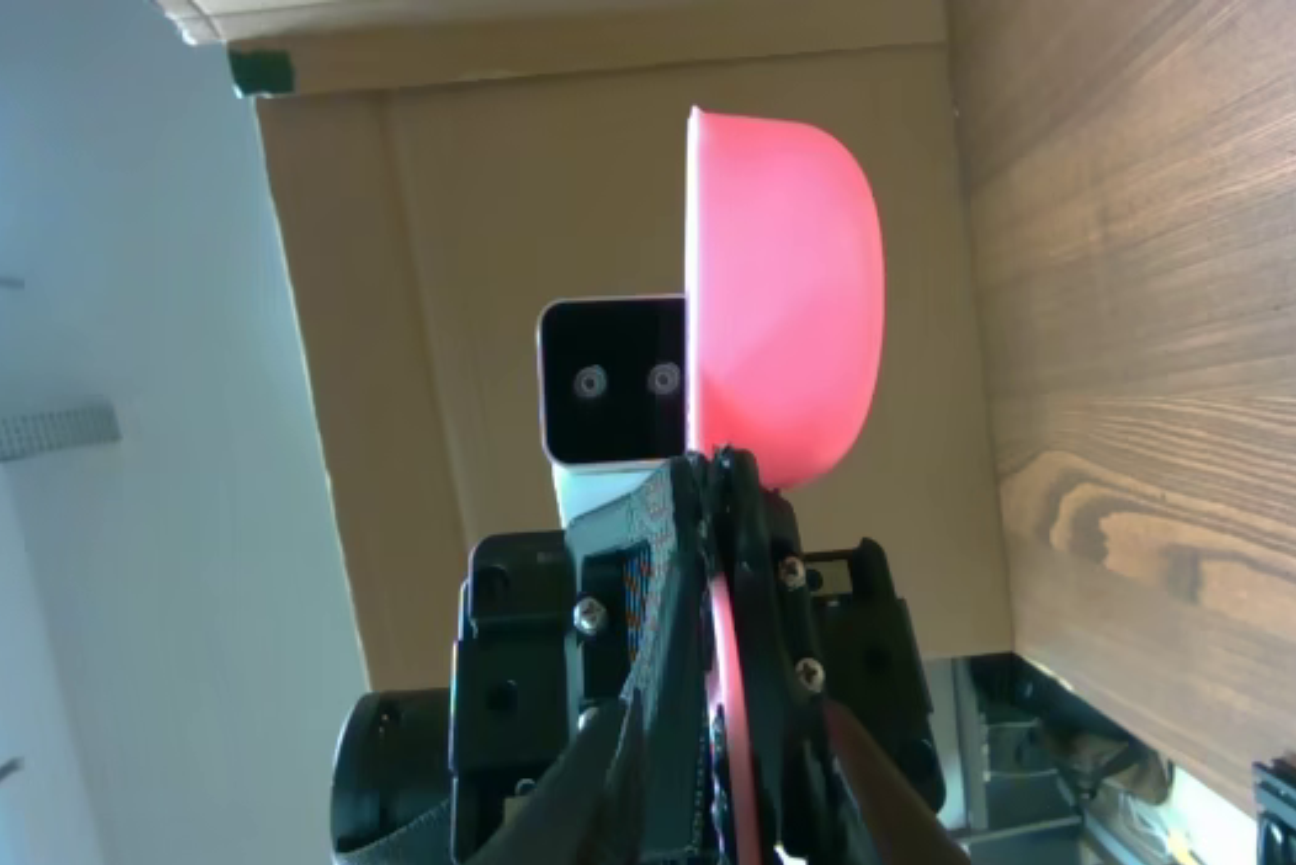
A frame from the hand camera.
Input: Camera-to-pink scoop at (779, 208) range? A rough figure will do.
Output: It's 13 centimeters away.
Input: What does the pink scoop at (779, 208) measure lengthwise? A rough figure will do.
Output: Approximately 6 centimeters.
